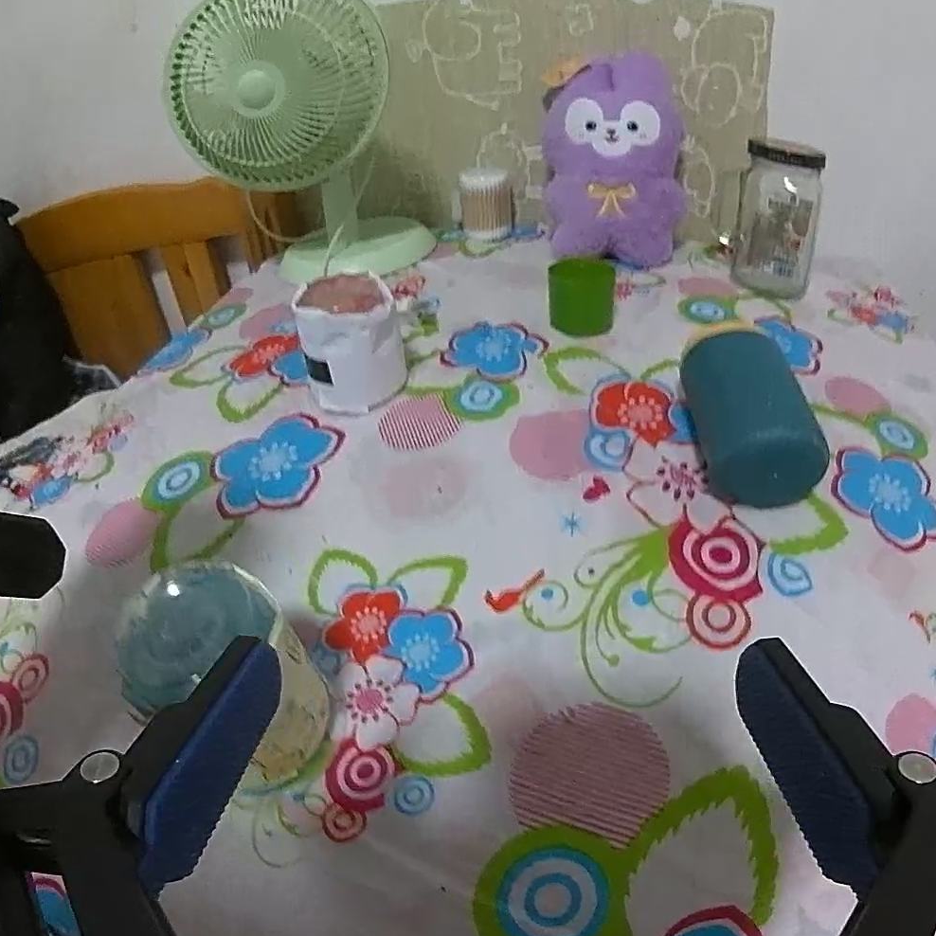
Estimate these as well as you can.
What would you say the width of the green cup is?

4.9 cm.

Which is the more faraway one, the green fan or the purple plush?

The purple plush.

